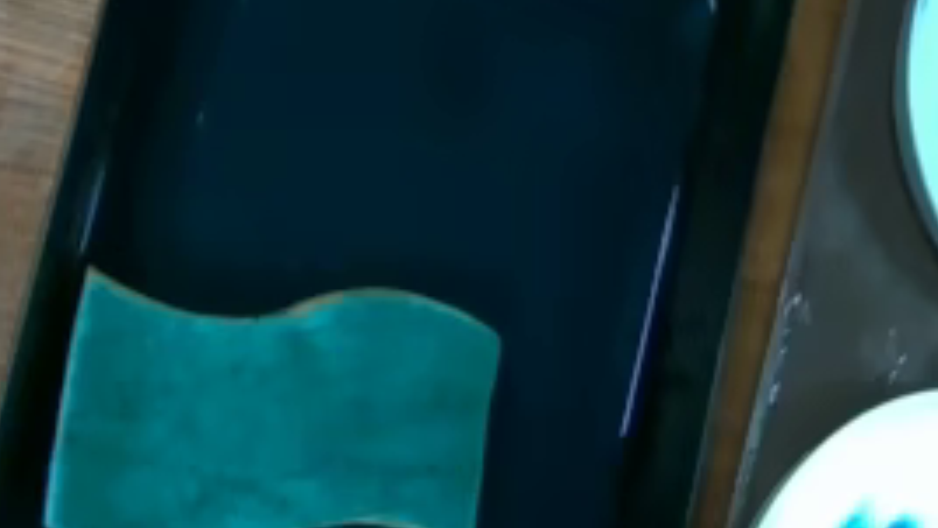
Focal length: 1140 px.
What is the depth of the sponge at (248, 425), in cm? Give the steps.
Real size ≈ 10.9 cm
Opposite edges: (59, 414), (486, 440)
Size in pixels = sqrt((486 - 59)^2 + (440 - 414)^2) = 428 px
Depth = focal length * real size / size in pixels = 1140 * 10.9 / 428 = 29.0 cm
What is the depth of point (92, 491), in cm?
28.7
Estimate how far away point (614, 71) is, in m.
0.37
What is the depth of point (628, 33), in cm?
37.0
